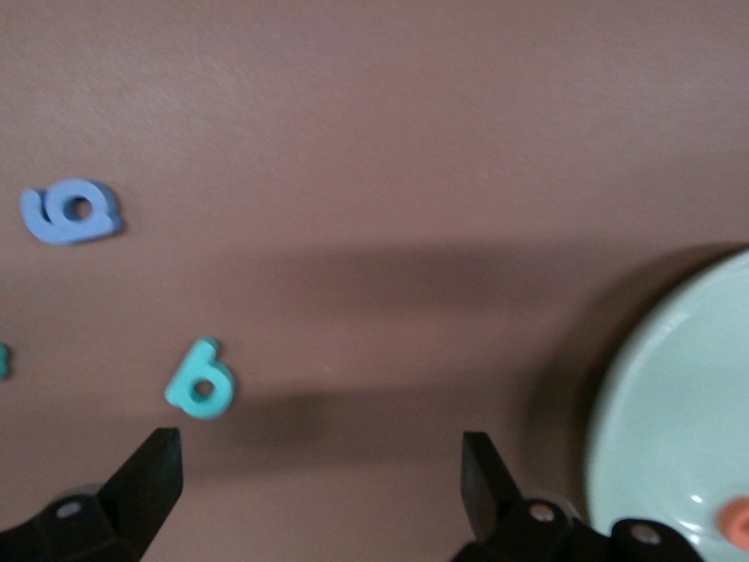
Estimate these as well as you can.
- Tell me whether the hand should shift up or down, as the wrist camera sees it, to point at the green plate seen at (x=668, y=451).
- down
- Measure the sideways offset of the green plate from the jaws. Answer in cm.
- right 16.1cm
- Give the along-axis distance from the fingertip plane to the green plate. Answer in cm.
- approx. 5.9cm
